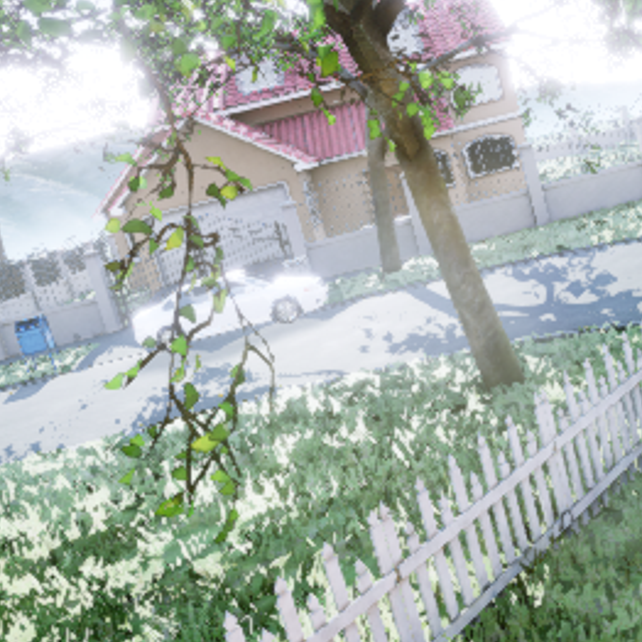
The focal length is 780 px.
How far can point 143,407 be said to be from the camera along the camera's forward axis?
14.9 m

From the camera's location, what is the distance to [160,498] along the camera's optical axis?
9830mm

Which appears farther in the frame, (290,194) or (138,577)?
(290,194)

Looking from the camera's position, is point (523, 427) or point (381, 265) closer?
point (523, 427)

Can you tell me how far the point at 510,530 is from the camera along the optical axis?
6.06m

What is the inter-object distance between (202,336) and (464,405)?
1025 cm

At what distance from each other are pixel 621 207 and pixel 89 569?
18388 millimetres

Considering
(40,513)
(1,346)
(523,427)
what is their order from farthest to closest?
(1,346) → (40,513) → (523,427)

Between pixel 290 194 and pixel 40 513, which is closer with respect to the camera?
pixel 40 513

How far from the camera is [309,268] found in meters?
24.0

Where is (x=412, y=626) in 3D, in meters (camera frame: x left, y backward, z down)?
(-0.60, -4.91, 1.83)

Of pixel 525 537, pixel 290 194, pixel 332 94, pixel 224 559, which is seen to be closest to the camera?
pixel 525 537

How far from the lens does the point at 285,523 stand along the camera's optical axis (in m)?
7.81

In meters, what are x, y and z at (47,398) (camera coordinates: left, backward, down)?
(5.63, -18.29, 1.55)

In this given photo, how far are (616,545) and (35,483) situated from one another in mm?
8654

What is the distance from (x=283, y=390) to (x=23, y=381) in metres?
10.9

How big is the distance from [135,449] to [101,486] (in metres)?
5.87

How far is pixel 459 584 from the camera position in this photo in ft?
17.1

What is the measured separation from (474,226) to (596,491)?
703 inches

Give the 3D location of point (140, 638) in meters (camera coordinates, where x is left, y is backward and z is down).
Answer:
(1.30, -6.57, 2.39)

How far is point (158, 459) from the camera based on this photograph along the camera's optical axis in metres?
11.0

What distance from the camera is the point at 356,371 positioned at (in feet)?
43.4

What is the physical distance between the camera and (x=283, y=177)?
27738 mm
